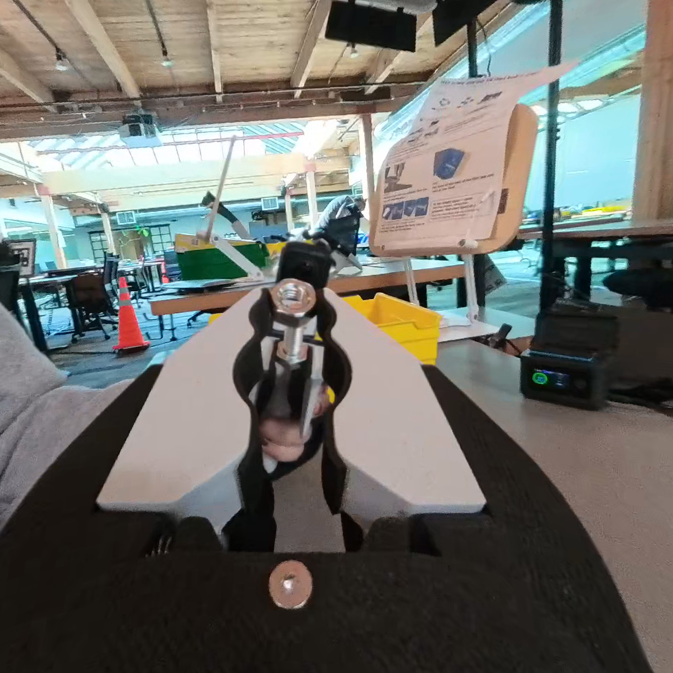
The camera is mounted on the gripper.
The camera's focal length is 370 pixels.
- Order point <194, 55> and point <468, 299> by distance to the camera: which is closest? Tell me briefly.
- Should be point <468, 299>.
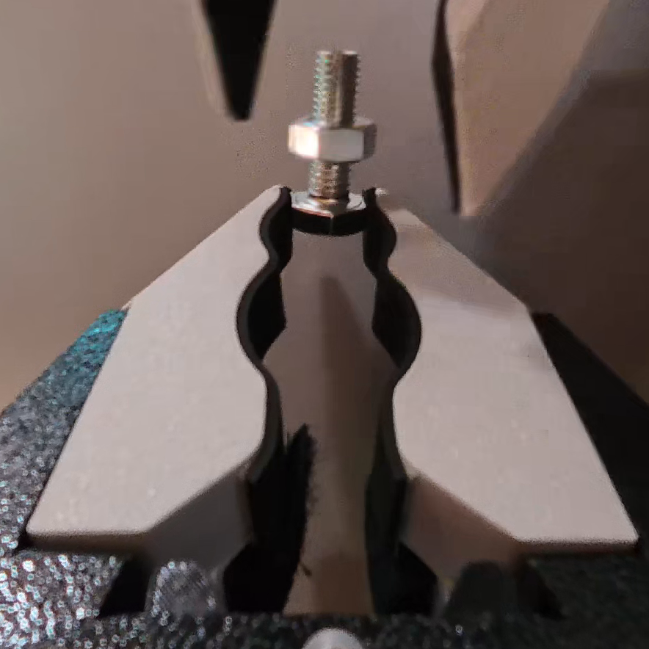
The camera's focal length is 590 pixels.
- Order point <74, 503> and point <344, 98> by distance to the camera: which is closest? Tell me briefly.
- Should be point <74, 503>.
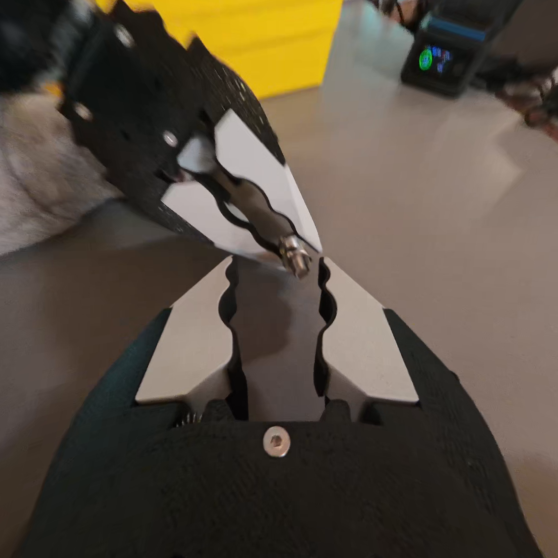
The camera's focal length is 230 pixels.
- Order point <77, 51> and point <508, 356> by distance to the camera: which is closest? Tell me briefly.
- Should be point <77, 51>.
